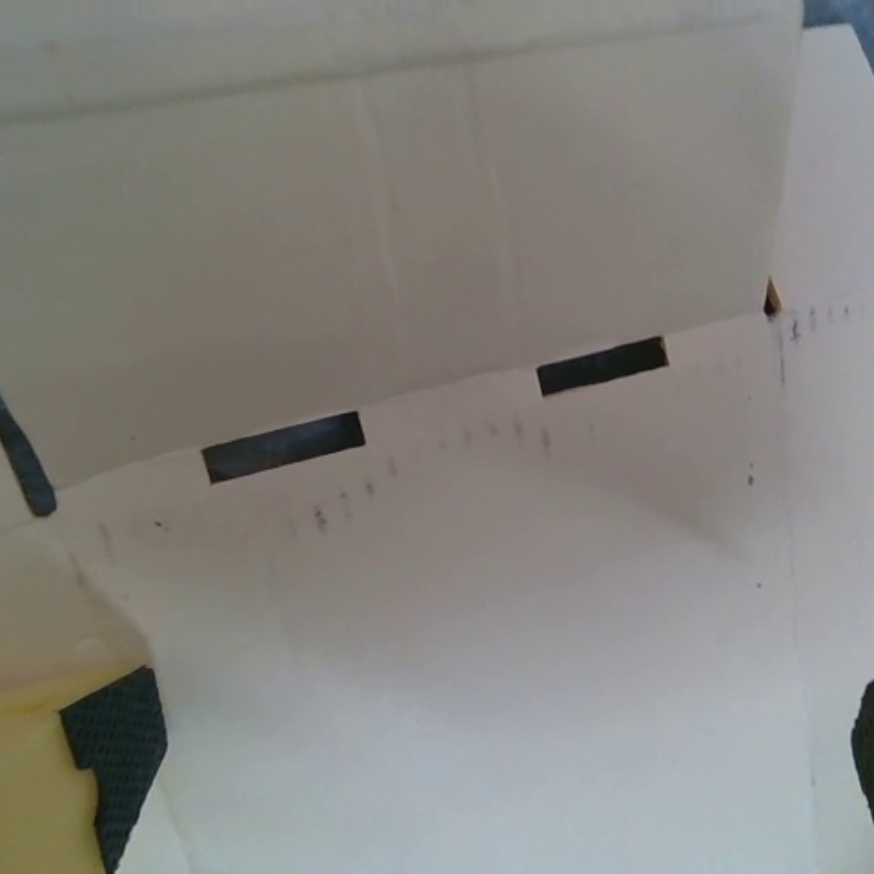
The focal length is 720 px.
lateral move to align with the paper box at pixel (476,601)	left by 0.6 cm
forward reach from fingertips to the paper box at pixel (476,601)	2.2 cm
